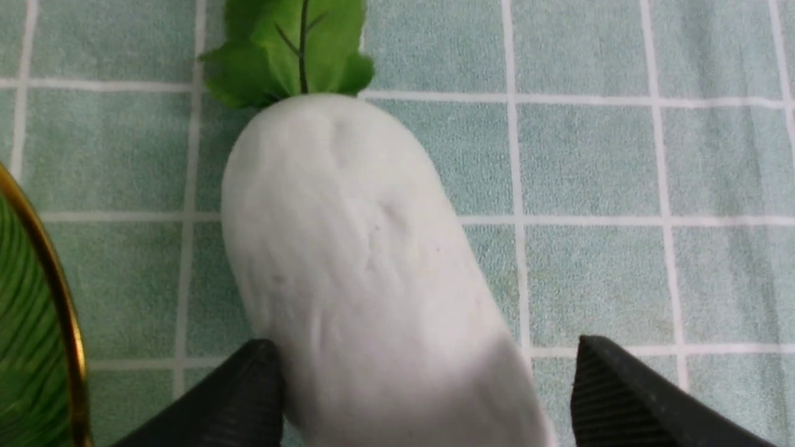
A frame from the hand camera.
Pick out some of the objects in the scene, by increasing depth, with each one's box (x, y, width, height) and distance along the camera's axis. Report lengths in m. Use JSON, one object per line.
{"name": "white radish", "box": [202, 0, 354, 447], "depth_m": 0.112}
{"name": "green bowl", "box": [0, 163, 93, 284], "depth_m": 0.133}

